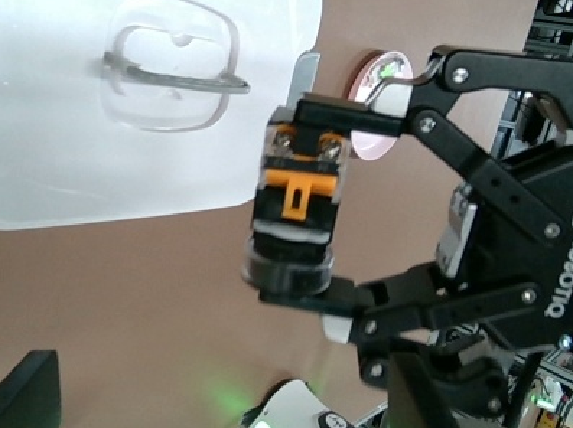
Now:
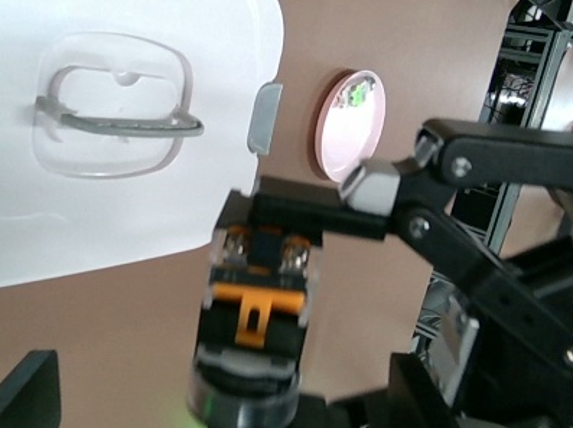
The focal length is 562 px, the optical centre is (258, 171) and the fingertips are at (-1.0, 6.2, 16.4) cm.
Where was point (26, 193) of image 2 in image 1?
[94, 140]
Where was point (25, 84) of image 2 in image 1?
[95, 39]
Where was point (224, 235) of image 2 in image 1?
[274, 132]
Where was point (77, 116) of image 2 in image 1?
[140, 68]
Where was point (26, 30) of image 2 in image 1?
out of view
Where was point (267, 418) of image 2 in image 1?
[306, 282]
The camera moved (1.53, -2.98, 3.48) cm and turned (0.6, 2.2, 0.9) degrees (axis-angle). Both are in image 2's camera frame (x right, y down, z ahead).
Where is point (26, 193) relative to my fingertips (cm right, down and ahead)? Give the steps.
Same point in image 1: (94, 140)
Lens distortion: small
Corrected for the turn = (94, 140) rotated by (-0.6, -2.2, -0.9) degrees = (70, 148)
Disparity in y = 148 - 193 = -45 px
Pixels from centre = 148 - 171 = -23 px
Depth = (focal length * move down - pixels from centre * move ahead) / disparity = (562 * (-2.98) - (-23) * 3.48) / (-45) = (-1674.76 - (-80.04)) / (-45) = -1594.72 / (-45) = 35.4 cm
Right of the camera = (x - centre x) * depth / focal length = (26 - 258) * 35.4 / 562 = -14.6 cm
Down from the camera = (y - centre y) * depth / focal length = (193 - 171) * 35.4 / 562 = 1.4 cm
From the fingertips = (right, down, depth) - fingertips = (-14.6, 1.4, 35.4) - (-1.0, 6.2, 16.4) = (-13.6, -4.8, 19.0) cm
Is that point where the fingertips would close? no
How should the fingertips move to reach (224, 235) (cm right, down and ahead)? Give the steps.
Same point in image 1: (274, 132)
Lens distortion: small
Corrected for the turn = (274, 132) rotated by (-0.6, -2.2, -0.9) degrees = (252, 138)
Disparity in y = 138 - 235 = -97 px
Pixels from centre = 138 - 171 = -33 px
Depth = (focal length * move down - pixels from centre * move ahead) / disparity = (562 * (-2.98) - (-33) * 3.48) / (-97) = (-1674.76 - (-114.84)) / (-97) = -1559.92 / (-97) = 16.1 cm
Right of the camera = (x - centre x) * depth / focal length = (224 - 258) * 16.1 / 562 = -1.0 cm
Down from the camera = (y - centre y) * depth / focal length = (235 - 171) * 16.1 / 562 = 1.8 cm
From the fingertips = (right, down, depth) - fingertips = (-1.0, 1.8, 16.1) - (-1.0, 6.2, 16.4) = (0.0, -4.4, -0.3) cm
Is that point where the fingertips would close? no
